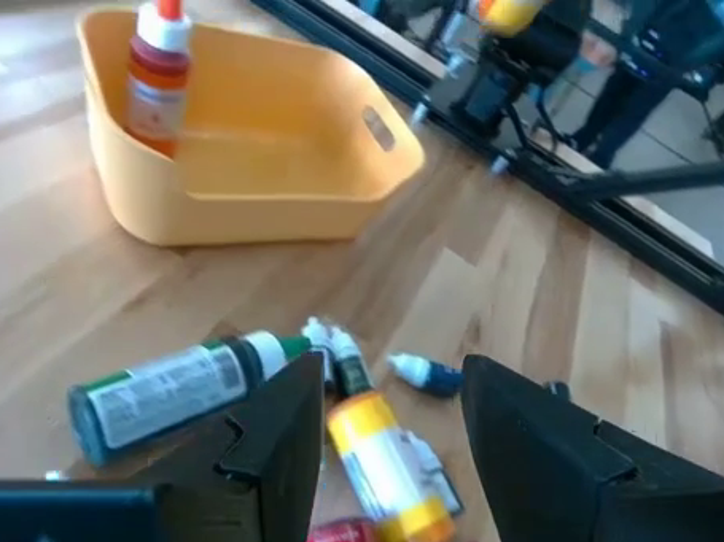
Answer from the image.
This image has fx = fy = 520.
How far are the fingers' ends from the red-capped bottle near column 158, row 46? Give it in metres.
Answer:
0.273
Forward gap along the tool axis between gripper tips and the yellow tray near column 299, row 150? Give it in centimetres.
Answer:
36.0
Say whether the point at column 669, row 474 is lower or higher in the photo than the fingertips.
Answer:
Lower
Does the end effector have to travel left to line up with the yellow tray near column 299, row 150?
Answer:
Yes
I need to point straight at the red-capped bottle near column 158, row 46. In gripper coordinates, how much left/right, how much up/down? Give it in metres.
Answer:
left 0.124 / up 0.087
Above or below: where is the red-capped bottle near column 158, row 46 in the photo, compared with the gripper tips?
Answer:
Above
